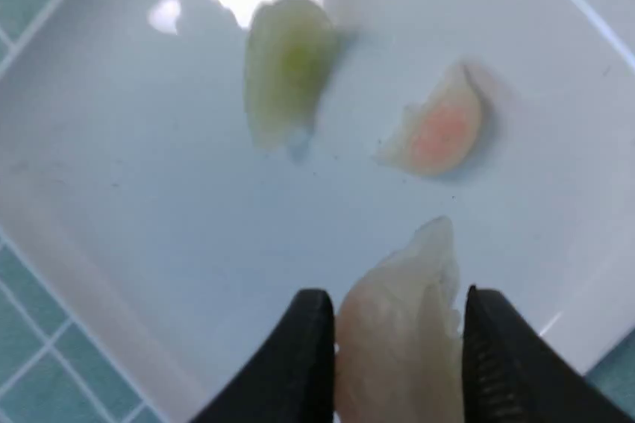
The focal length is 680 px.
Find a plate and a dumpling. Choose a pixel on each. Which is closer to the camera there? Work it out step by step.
Plate: at (173, 226), depth ≈ 29.6 cm
Dumpling: at (425, 149), depth ≈ 26.8 cm
Compare the depths: 26.8 < 29.6
Closer: dumpling
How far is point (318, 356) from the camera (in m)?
0.094
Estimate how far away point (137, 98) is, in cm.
29.9
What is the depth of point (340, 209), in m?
0.279
